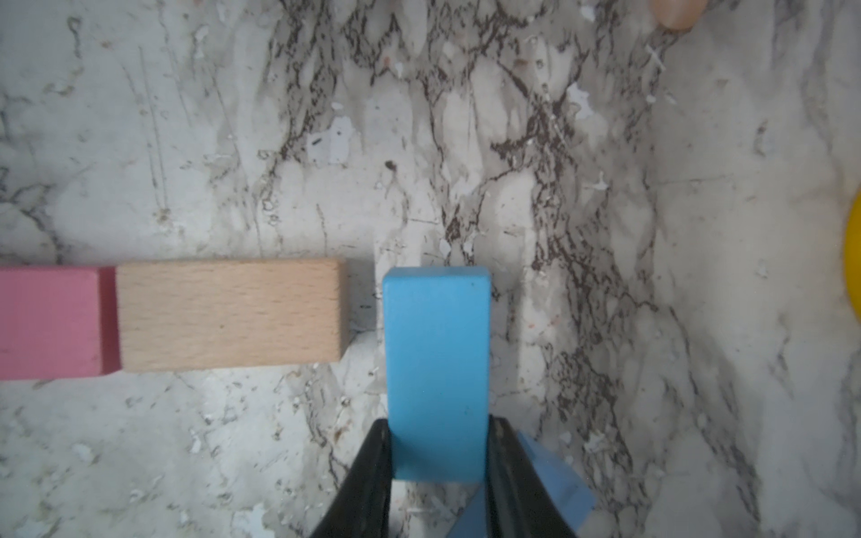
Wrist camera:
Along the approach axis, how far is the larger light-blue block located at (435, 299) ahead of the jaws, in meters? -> 0.007
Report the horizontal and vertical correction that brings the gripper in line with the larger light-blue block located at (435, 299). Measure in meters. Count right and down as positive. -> +0.000, -0.044
